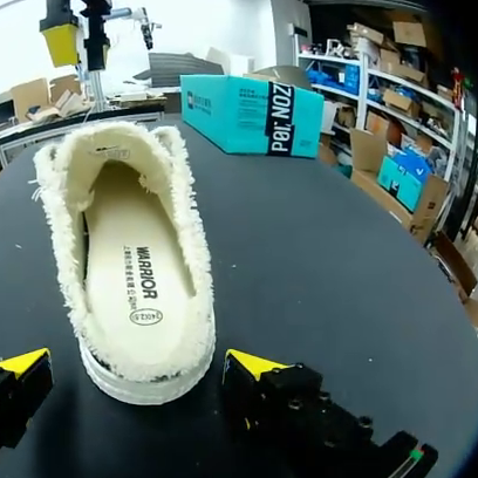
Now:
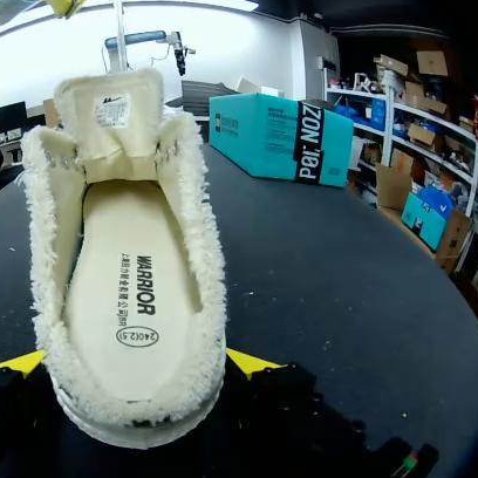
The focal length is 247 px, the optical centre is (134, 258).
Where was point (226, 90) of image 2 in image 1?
[195, 61]
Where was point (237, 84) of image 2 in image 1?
[205, 54]
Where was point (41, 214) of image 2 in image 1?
[60, 227]
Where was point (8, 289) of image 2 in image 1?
[26, 286]
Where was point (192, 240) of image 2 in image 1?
[185, 240]
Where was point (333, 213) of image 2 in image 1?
[304, 185]
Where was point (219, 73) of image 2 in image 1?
[187, 43]
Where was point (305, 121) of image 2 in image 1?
[275, 99]
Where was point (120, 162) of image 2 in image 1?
moved
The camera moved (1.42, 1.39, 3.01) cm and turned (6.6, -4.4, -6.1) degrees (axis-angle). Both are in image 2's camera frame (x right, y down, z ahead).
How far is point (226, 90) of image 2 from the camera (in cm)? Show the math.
In image 1: (195, 61)
Lens distortion: too large to triangulate
Depth by eye ≈ 240.1 cm
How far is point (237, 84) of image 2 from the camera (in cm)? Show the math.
In image 1: (205, 54)
Lens distortion: too large to triangulate
Depth by eye ≈ 252.7 cm
